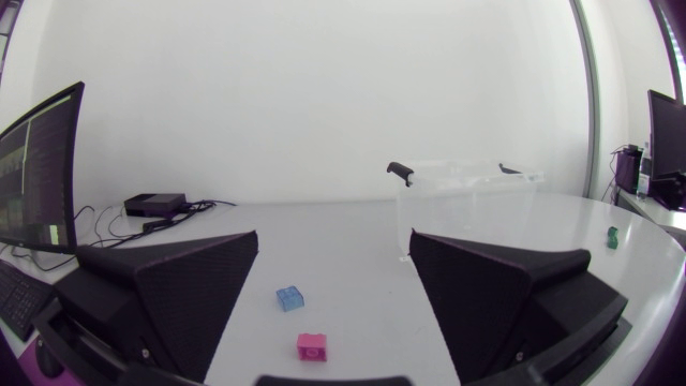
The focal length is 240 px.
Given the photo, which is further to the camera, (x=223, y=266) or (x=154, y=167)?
(x=154, y=167)

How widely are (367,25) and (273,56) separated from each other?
0.327 metres

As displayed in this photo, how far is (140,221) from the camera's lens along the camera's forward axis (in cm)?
61.2

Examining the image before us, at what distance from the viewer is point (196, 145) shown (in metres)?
0.765

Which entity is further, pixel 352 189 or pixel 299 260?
pixel 352 189

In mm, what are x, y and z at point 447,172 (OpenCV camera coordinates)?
(250, -6, 491)

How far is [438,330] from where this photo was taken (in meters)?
0.246

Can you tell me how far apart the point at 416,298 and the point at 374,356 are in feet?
0.420

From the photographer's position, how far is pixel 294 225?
24.61 inches

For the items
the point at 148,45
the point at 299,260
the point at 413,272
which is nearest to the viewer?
the point at 413,272

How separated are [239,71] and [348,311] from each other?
758 millimetres

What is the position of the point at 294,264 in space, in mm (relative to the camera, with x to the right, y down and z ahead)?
(-74, 171, 439)

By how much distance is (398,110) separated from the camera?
0.759m

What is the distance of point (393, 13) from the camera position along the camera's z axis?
2.253 ft

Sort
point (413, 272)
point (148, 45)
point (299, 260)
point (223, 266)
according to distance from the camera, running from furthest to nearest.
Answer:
point (148, 45), point (299, 260), point (413, 272), point (223, 266)

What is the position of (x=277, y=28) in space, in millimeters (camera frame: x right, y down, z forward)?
(-187, -490, 692)

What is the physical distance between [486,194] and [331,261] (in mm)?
304

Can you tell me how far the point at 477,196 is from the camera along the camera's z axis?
1.072 feet

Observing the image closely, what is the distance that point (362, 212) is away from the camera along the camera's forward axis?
704mm

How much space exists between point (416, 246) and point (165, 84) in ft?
3.221

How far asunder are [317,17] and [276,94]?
0.302m

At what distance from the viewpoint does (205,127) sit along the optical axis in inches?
29.64

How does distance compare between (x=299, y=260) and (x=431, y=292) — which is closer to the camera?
(x=431, y=292)
